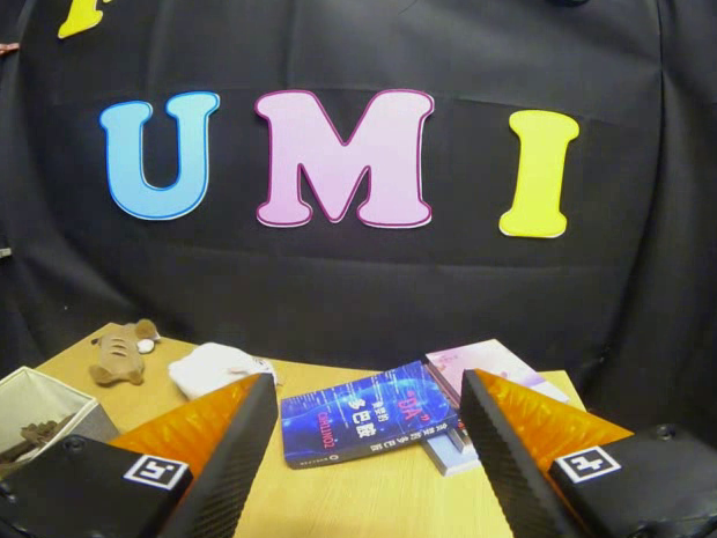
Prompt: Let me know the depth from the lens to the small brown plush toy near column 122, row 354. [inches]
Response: Around 27.0 in.

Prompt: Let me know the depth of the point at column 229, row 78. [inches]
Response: Around 26.4 in.

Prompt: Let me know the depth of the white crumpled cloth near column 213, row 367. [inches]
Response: Around 23.8 in.

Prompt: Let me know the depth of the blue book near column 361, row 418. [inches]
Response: Around 21.5 in.

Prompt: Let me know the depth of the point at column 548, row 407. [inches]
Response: Around 4.3 in.

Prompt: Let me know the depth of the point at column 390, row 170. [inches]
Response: Around 28.3 in.

